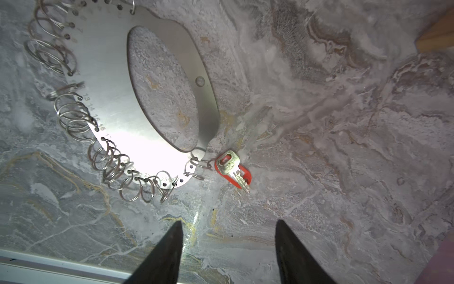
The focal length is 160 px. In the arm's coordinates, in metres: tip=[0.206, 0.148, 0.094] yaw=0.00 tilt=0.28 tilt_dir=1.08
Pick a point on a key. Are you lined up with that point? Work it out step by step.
Key: at (229, 168)
Going straight down, the gripper lands at: (215, 168)
Gap right in the picture ≈ 0.015 m
Gap up in the picture ≈ -0.001 m
Picture right, in the arm's axes = (cos(yaw), sin(yaw)) = (cos(0.00), sin(0.00)) = (1.000, 0.000)
Picture up, in the arm's axes = (-sin(yaw), cos(yaw)) = (0.000, 1.000)
Move = gap right * picture right + gap up * picture up = 0.015 * (1.000, 0.000) + (-0.001) * (0.000, 1.000) = (0.015, -0.001) m
Goal = tip + move = (0.206, 0.148) + (0.015, -0.001) = (0.221, 0.147) m
Length of the move = sqrt(0.015^2 + (-0.001)^2) = 0.015 m
Lined up (within 0.02 m)? 0.015 < 0.02, so yes
